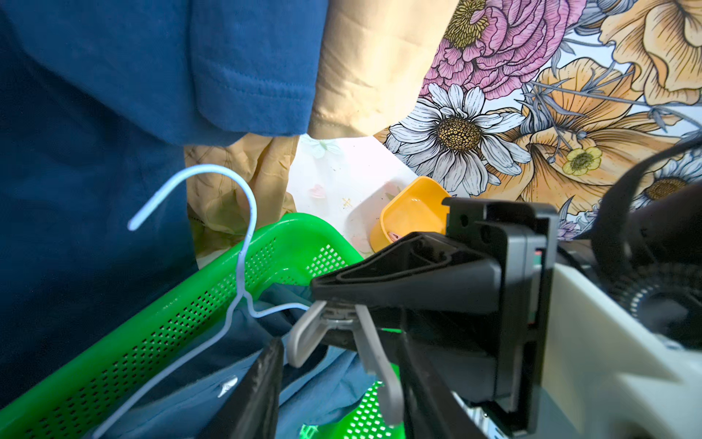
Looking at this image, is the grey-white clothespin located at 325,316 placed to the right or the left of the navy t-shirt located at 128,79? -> right
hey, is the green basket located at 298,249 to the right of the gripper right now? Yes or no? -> no
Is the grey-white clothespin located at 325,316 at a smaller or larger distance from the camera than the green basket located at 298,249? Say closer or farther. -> closer
